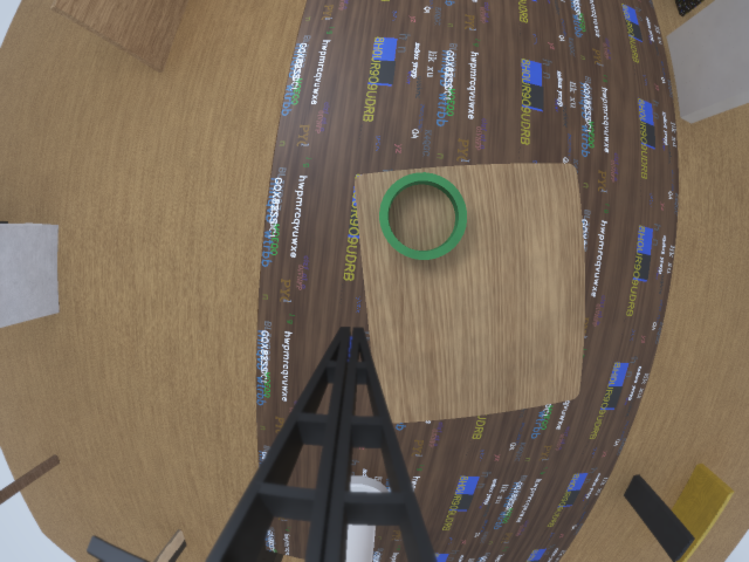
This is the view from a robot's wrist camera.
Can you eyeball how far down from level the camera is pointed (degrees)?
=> 82
